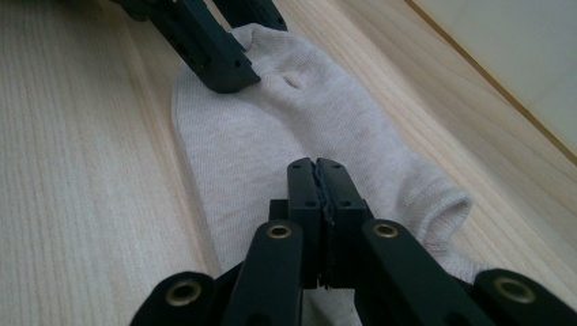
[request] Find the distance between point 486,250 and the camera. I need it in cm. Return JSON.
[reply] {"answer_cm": 11.0}
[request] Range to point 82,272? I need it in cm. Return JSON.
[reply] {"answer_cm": 9.8}
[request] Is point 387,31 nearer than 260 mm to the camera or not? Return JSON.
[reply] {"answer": true}
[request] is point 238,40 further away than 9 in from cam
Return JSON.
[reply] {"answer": false}
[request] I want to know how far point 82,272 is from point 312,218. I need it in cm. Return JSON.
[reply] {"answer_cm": 8.3}
